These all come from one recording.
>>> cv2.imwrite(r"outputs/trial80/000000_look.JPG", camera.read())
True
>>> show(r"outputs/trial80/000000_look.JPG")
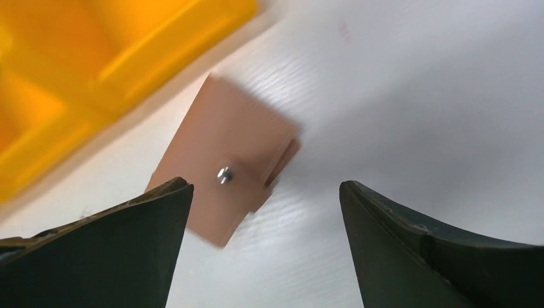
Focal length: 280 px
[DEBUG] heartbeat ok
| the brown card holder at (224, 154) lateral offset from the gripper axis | left by 3.0cm |
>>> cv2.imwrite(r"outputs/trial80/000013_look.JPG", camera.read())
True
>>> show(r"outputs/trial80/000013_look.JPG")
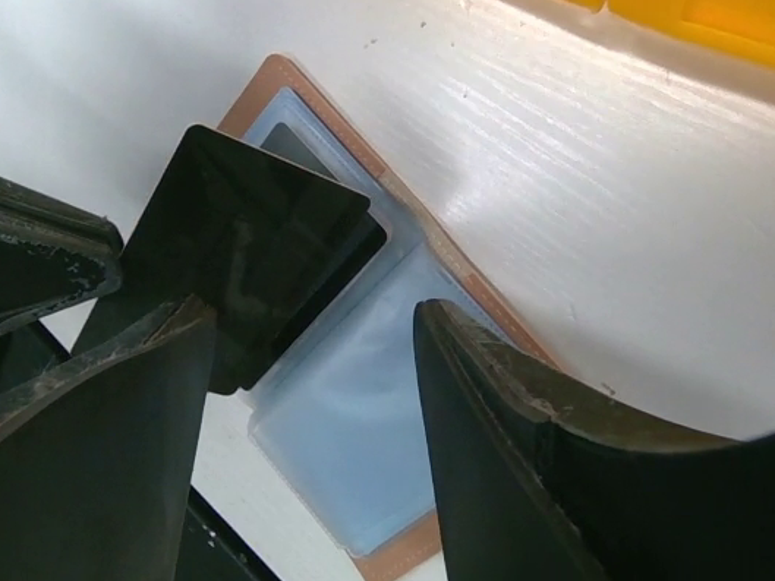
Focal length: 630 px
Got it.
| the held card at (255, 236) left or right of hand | left |
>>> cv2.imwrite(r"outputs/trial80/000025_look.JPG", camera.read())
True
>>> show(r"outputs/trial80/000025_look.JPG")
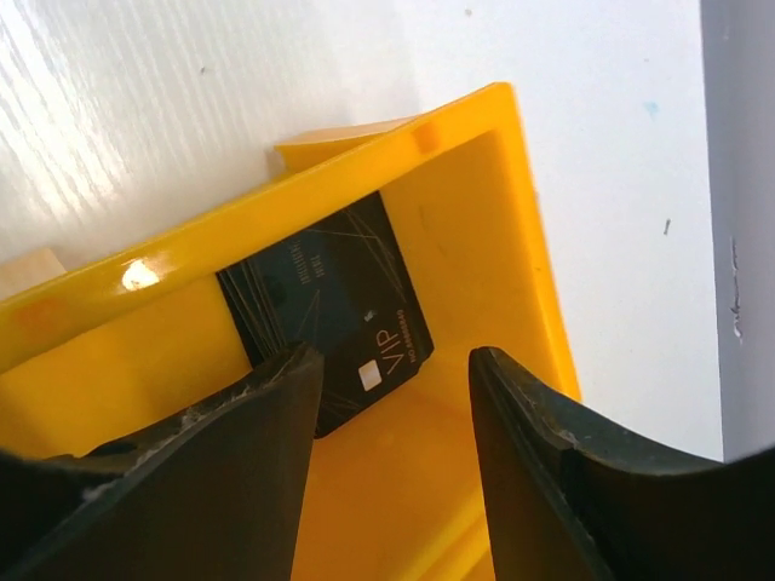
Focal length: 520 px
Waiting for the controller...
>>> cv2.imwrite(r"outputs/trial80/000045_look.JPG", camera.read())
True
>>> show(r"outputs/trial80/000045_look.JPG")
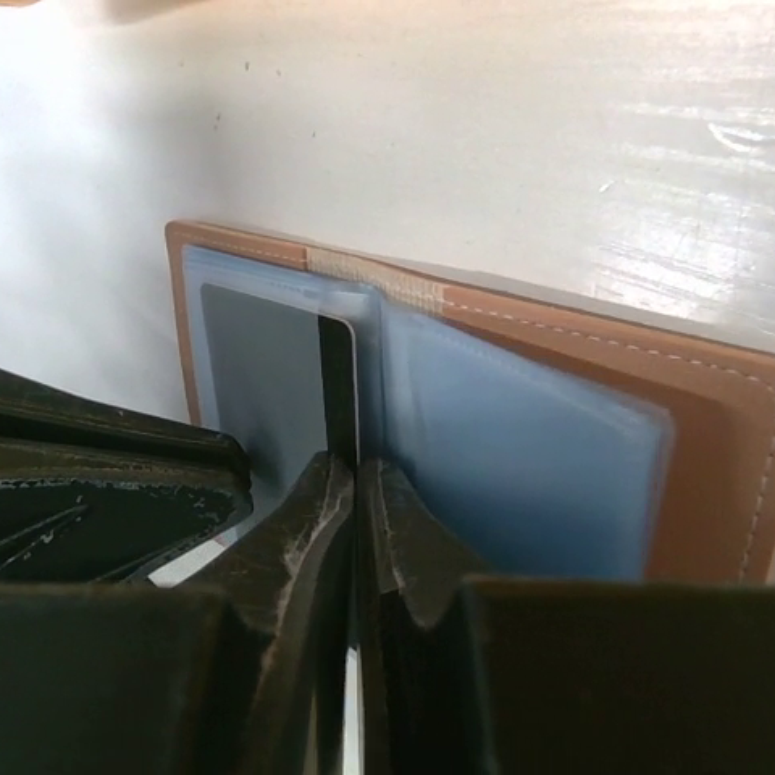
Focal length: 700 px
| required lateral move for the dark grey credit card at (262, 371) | left |
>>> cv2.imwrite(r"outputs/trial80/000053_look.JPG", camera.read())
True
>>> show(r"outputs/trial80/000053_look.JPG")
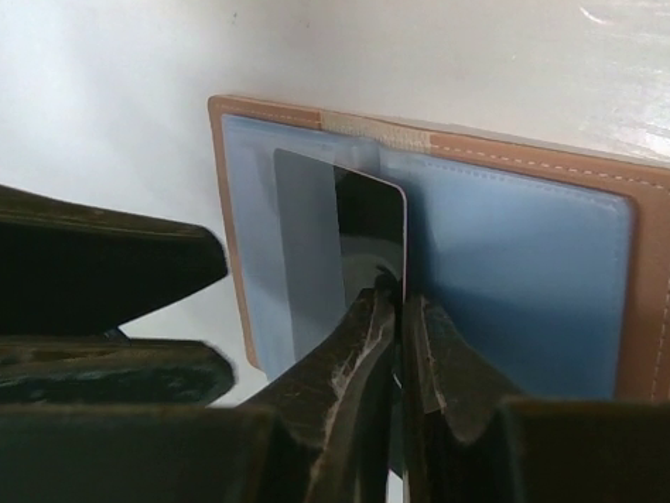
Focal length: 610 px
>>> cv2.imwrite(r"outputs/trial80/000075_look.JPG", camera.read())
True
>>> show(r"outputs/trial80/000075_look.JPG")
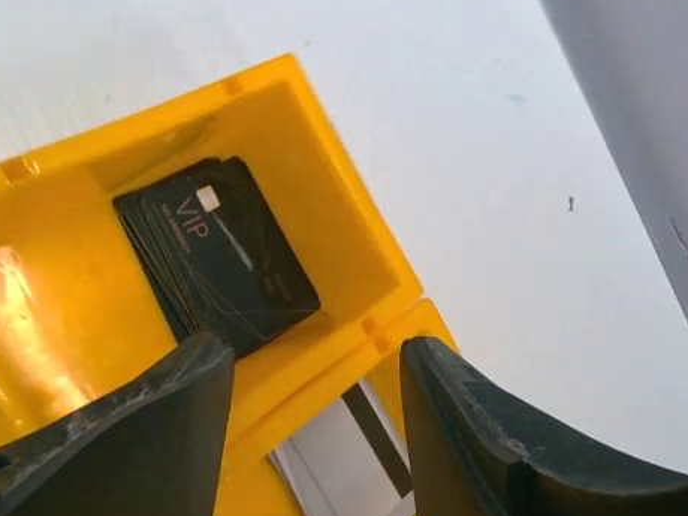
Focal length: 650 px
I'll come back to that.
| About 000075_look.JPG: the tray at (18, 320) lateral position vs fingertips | left by 12.6cm |
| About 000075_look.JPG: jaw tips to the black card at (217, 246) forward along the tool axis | 12.6cm |
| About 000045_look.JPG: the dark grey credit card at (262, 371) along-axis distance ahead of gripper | 3.0cm |
